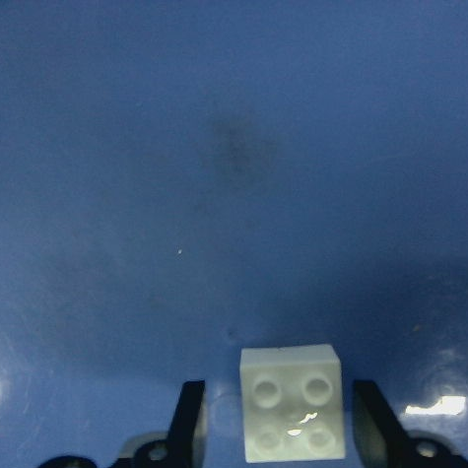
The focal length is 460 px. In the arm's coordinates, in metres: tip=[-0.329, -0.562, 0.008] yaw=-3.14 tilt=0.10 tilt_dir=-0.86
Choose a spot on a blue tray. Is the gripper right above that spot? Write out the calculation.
Blue tray: pixel (178, 186)
Spot straight below the gripper: (283, 401)
Error right in the image: about -0.038 m
Error up in the image: about 0.077 m
Image right, in the arm's axes = (cos(yaw), sin(yaw)) = (cos(-3.14), sin(-3.14)) = (-1.000, -0.002)
Image up, in the arm's axes = (-sin(yaw), cos(yaw)) = (0.002, -1.000)
Move = error right * image right + error up * image up = -0.038 * (-1.000, -0.002) + 0.077 * (0.002, -1.000) = (0.038, -0.077) m
New position = tip + move = (-0.329, -0.562) + (0.038, -0.077) = (-0.291, -0.639) m
Length of the move = sqrt(0.038^2 + (-0.077)^2) = 0.086 m
Lined up (within 0.02 m)? 0.086 >= 0.02, so no
